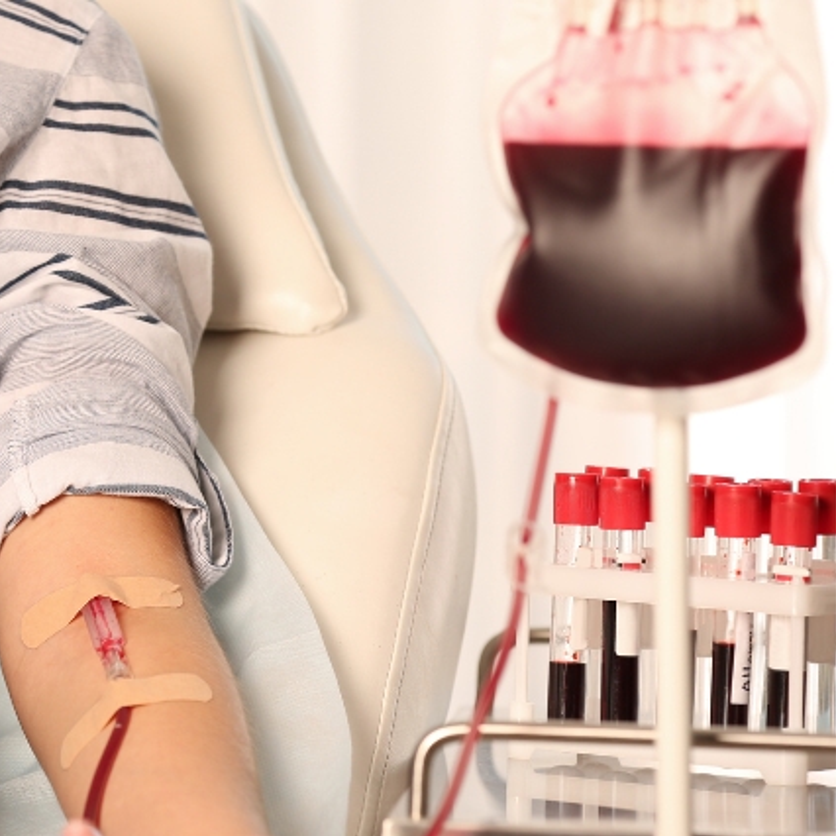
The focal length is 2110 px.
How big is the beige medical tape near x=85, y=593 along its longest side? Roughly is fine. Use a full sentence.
Along its longest axis, the beige medical tape near x=85, y=593 measures 67mm.
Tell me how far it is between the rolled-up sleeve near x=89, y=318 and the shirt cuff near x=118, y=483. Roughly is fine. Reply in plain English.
Straight-line distance, the rolled-up sleeve near x=89, y=318 to the shirt cuff near x=118, y=483: 109mm.
